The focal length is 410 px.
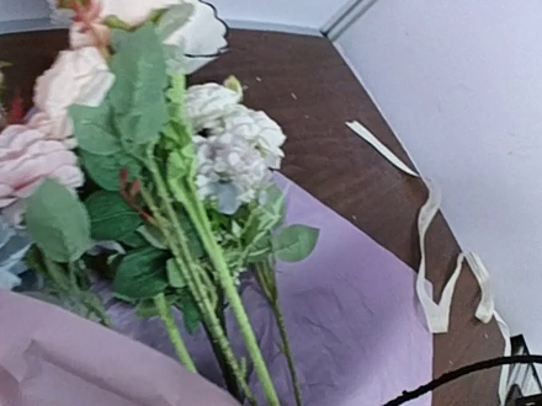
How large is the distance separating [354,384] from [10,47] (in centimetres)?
47.6

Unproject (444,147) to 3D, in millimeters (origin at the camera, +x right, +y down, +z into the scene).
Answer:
(316, -107, 713)

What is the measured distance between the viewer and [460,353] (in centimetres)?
52.6

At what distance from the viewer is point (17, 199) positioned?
0.649 ft

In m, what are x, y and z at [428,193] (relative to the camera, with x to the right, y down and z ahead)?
(0.270, -0.019, 0.679)

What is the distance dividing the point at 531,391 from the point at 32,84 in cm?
91.2

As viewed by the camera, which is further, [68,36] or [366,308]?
[366,308]

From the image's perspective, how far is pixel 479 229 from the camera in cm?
70.0

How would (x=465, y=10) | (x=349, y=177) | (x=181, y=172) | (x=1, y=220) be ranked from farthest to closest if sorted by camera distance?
(x=465, y=10)
(x=349, y=177)
(x=181, y=172)
(x=1, y=220)

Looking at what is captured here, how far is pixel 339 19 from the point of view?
0.757m

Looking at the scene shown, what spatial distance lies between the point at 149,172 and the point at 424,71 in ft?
2.026

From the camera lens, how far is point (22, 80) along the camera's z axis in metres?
0.320

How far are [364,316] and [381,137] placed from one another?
33.8 cm

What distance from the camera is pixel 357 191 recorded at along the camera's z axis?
0.543 m

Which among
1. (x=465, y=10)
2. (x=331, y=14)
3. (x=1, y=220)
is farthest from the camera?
(x=331, y=14)

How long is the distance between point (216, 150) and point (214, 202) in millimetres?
39

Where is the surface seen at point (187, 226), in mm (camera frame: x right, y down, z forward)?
(-54, 15, 265)

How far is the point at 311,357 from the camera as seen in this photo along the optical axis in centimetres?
36.6

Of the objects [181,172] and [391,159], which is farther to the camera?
[391,159]

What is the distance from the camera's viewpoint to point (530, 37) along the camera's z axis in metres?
0.562

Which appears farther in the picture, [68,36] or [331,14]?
[331,14]

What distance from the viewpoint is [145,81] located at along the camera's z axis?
216 millimetres

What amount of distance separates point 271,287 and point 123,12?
25.8 centimetres
